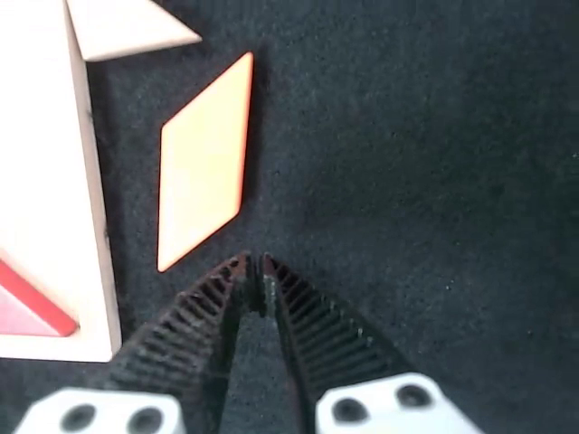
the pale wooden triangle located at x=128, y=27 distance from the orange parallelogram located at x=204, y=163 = 4.4 cm.
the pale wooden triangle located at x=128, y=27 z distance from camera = 12.0 cm.
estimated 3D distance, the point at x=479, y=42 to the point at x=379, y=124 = 3.8 cm.
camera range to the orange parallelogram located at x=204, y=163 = 12.9 cm.
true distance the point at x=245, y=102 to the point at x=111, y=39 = 4.3 cm.
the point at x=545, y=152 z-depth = 13.4 cm.
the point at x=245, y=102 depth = 12.6 cm.
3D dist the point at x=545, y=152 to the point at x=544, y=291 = 5.1 cm.
